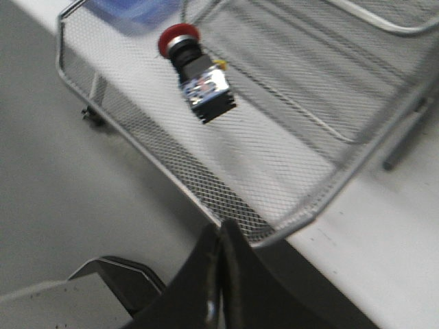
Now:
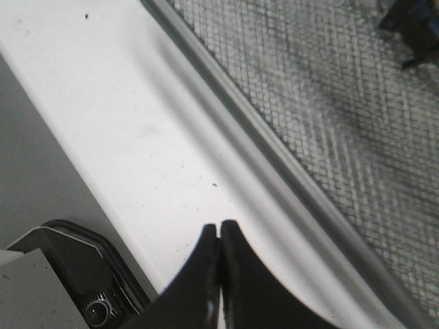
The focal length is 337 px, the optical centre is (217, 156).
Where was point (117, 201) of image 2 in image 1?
[191, 134]
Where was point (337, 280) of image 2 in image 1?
[317, 152]
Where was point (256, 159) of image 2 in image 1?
[263, 102]
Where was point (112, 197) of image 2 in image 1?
[188, 132]
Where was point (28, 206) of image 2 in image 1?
[77, 249]
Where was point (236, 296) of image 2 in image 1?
on the gripper
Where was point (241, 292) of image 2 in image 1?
on the gripper
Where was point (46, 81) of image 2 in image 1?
[142, 82]
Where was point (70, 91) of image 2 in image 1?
[156, 85]
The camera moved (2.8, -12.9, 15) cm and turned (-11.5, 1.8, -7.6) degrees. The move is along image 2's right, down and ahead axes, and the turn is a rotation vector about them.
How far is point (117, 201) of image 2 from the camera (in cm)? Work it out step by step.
In image 1: (191, 134)
Lens distortion: small
Without the rotation = (191, 134) rotated by (11.5, -1.8, 7.6) degrees = (187, 60)
Disparity in y = 60 - 201 = -141 px
Pixels from centre = 60 - 156 = -96 px
Depth = (focal length · move down - pixels from centre · move ahead) / disparity = (337 · (-12.9) - (-96) · 15) / (-141) = (-4347.3 - (-1440)) / (-141) = -2907.3 / (-141) = 20.6 cm
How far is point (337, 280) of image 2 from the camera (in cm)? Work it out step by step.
In image 1: (317, 152)
Lens distortion: small
Without the rotation = (317, 152) rotated by (11.5, -1.8, 7.6) degrees = (312, 97)
Disparity in y = 97 - 280 = -183 px
Pixels from centre = 97 - 156 = -59 px
Depth = (focal length · move down - pixels from centre · move ahead) / disparity = (337 · (-12.9) - (-59) · 15) / (-183) = (-4347.3 - (-885)) / (-183) = -3462.3 / (-183) = 18.9 cm
